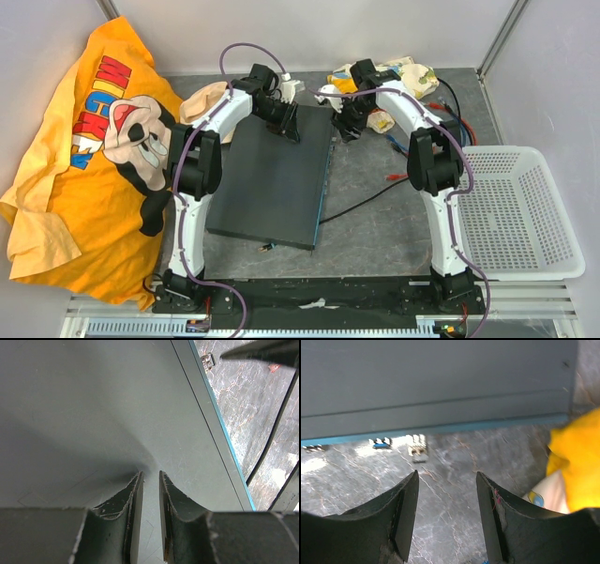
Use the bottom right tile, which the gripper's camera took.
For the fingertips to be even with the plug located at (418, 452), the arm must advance 13 millimetres.
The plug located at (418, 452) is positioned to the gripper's left.
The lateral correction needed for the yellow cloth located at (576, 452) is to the right.
